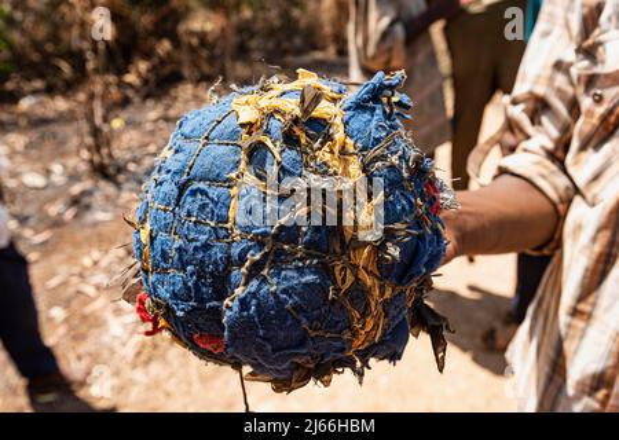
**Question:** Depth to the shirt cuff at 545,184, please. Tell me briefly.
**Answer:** It's about 1003 millimeters away.

